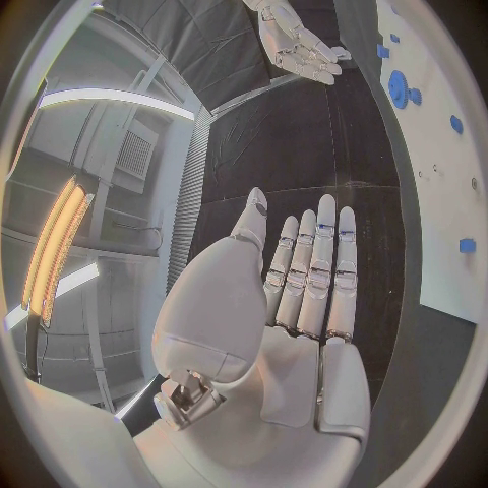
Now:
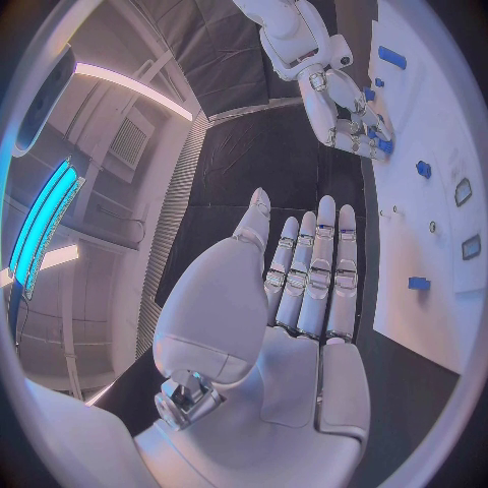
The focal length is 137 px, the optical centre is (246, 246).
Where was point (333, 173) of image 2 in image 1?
[350, 143]
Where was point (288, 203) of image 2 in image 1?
[305, 183]
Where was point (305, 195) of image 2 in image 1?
[323, 171]
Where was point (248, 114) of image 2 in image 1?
[251, 99]
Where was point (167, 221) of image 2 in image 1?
[182, 223]
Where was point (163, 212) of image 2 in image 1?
[177, 216]
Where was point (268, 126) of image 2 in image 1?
[274, 107]
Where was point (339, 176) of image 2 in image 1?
[355, 146]
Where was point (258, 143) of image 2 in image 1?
[266, 126]
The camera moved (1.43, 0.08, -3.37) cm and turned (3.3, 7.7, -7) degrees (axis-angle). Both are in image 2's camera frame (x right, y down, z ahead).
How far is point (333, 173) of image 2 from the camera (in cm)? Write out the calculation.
In image 1: (350, 143)
Lens distortion: too large to triangulate
Depth ≈ 62.5 cm
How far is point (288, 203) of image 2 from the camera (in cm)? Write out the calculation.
In image 1: (305, 183)
Lens distortion: too large to triangulate
Depth ≈ 71.2 cm
